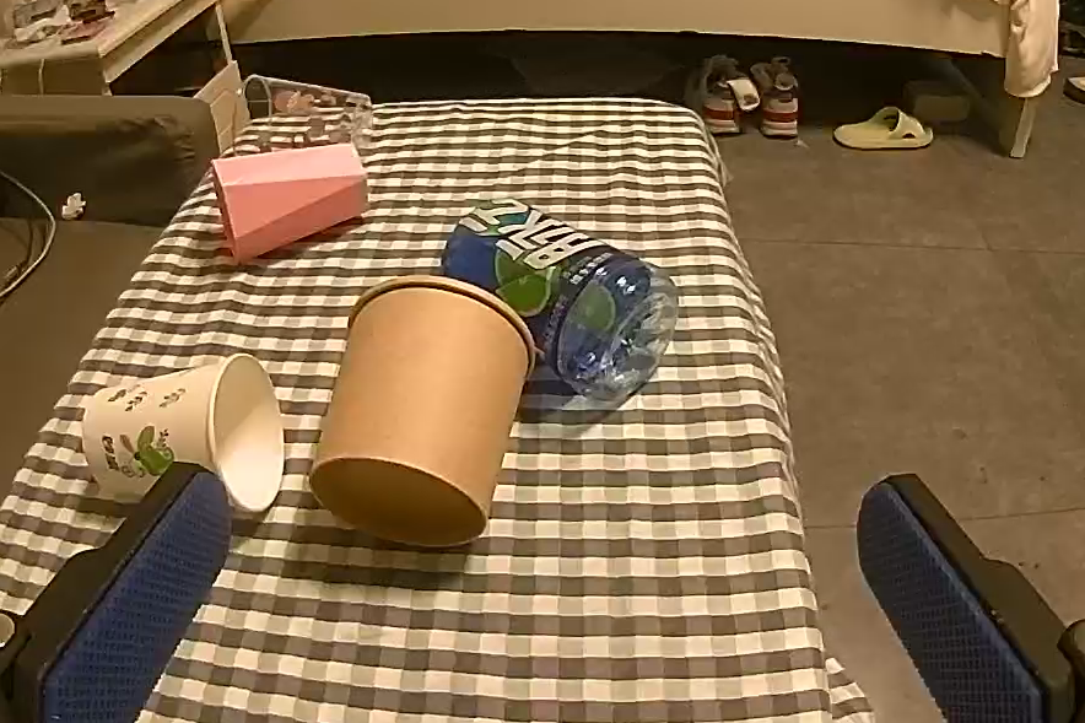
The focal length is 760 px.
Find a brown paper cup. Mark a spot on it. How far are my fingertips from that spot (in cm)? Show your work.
Where the fingertips would meet: pixel (553, 463), depth ≈ 12.9 cm
Brown paper cup: pixel (435, 363), depth ≈ 29.1 cm
Ahead = object depth - fingertip depth = 29.1 - 12.9 = 16.2 cm
Right of the fingertips ≈ -4.5 cm
Down from the fingertips ≈ 0.6 cm
Distance = sqrt(ahead^2 + right^2 + down^2) = sqrt(16.2^2 + (-4.5)^2 + 0.6^2) = 16.8 cm
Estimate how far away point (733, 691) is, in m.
0.246
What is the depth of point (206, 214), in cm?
51.2
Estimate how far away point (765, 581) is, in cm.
28.4
